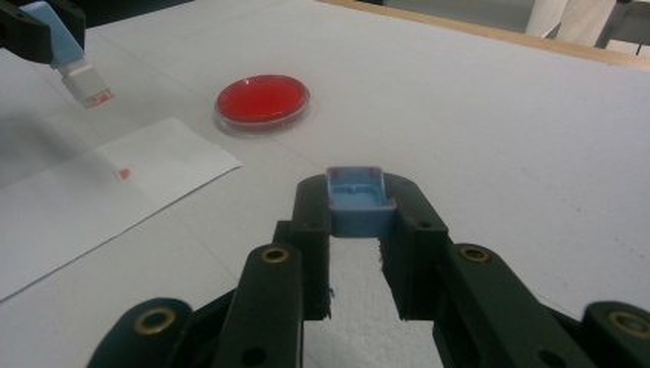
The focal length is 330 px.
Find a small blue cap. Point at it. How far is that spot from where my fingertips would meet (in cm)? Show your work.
Where the fingertips would meet: at (350, 203), depth ≈ 11.2 cm
Small blue cap: at (353, 193), depth ≈ 9.9 cm
Forward = object depth − fingertip depth = 9.9 − 11.2 = -1.3 cm
Right of the fingertips ≈ 0.0 cm
Down from the fingertips ≈ -0.3 cm
Total distance = √(forward² + right² + down²) = √((-1.3)² + 0.0² + (-0.3)²) = 1.3 cm
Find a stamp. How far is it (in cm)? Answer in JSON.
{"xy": [82, 72], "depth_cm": 19.1}
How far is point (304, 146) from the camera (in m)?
0.251
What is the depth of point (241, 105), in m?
0.276
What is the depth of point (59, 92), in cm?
33.9
